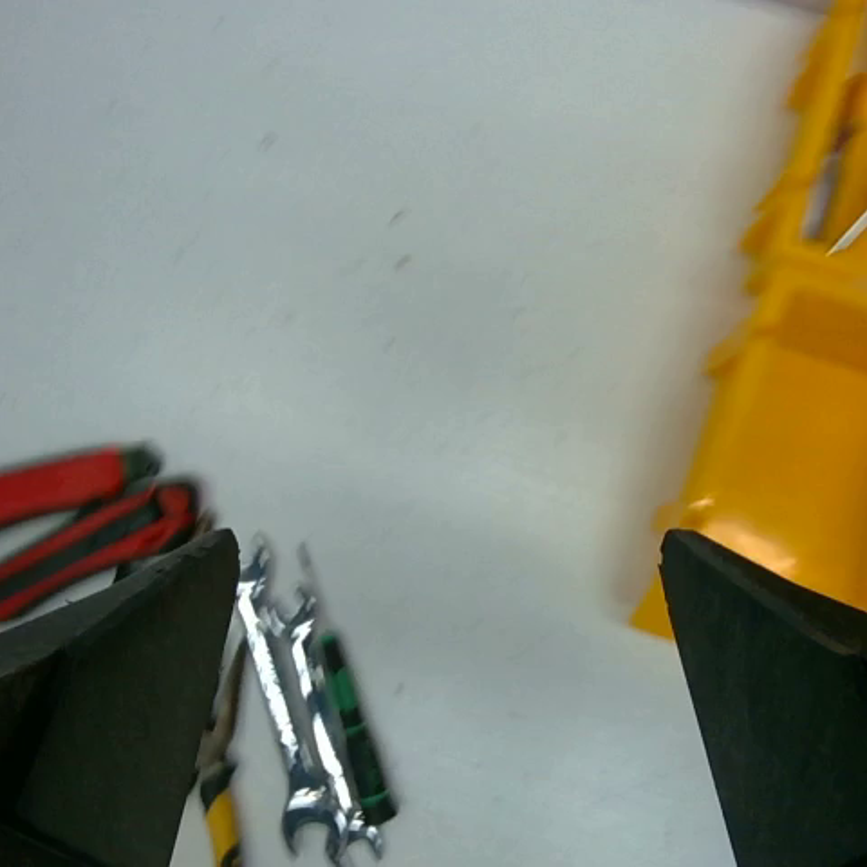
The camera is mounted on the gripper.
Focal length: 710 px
Q1. Cutting the print down the middle and keeping only the right piece, would you still have most of the yellow-black pliers at pixel (214, 766)?
A1. No.

Q2. Which edge of the photo, left or right, is the yellow-black pliers at pixel (214, 766) nearer to?
A2. Left.

